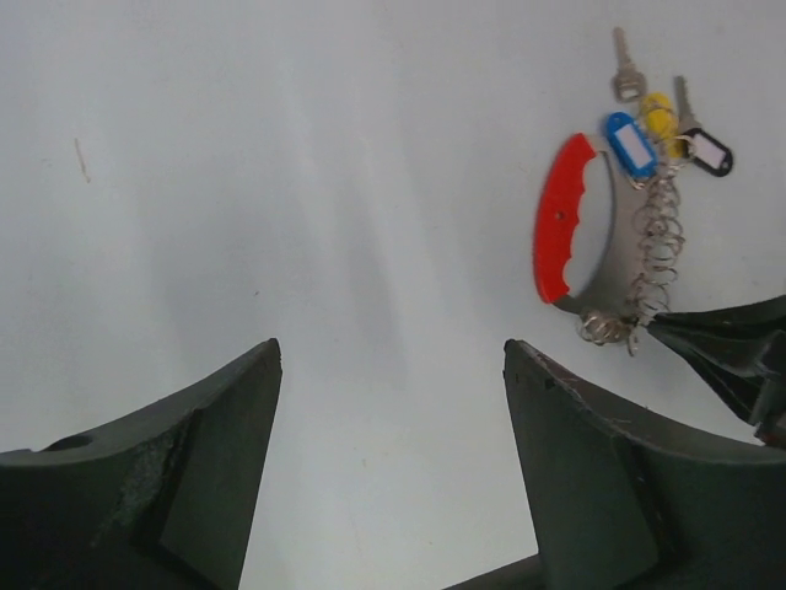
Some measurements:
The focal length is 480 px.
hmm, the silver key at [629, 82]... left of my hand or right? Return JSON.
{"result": "right"}
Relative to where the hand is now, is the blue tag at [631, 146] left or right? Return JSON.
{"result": "right"}
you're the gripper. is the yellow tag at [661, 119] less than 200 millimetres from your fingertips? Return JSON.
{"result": false}
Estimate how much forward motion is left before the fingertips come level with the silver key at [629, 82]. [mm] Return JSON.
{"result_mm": 247}
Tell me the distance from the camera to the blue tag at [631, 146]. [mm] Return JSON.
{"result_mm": 329}
